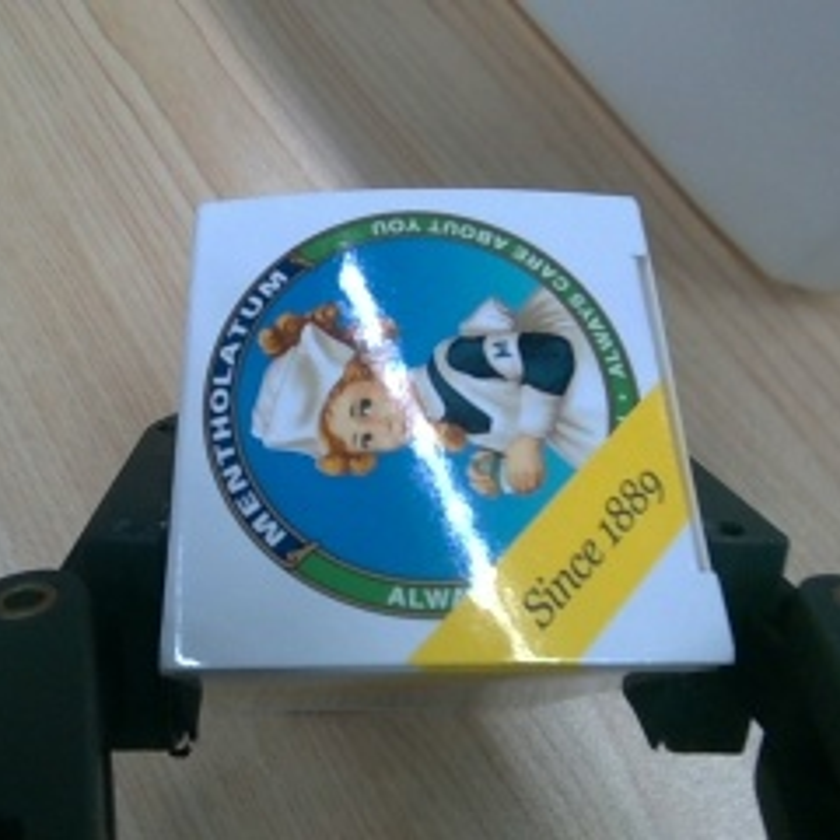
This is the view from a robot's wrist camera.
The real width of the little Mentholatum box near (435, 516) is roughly 4.3 centimeters.
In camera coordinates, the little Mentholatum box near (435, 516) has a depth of 6.3 centimeters.
